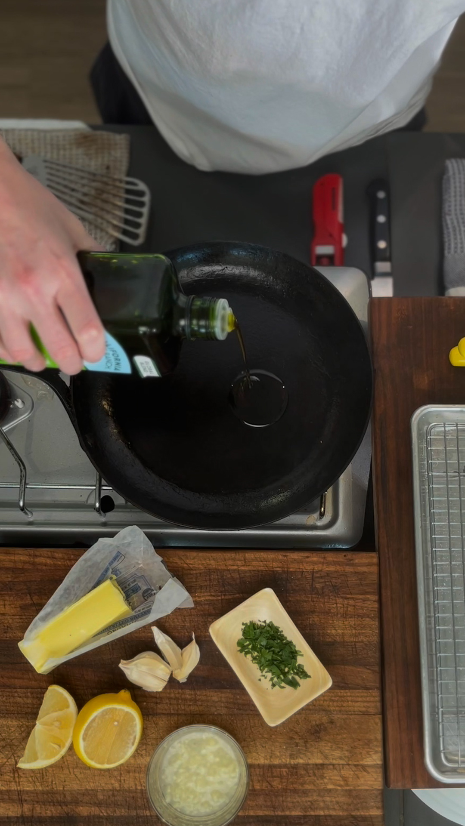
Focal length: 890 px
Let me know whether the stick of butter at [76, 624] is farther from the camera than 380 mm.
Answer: Yes.
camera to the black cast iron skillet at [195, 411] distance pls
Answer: About 843 mm.
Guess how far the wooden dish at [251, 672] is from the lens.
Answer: About 808 mm.
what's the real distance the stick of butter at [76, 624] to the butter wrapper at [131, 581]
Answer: About 65 mm.
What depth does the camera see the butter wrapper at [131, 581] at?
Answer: About 831 mm.
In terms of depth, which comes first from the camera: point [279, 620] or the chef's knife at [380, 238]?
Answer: Point [279, 620].
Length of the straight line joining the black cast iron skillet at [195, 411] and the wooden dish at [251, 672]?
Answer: About 245 mm.
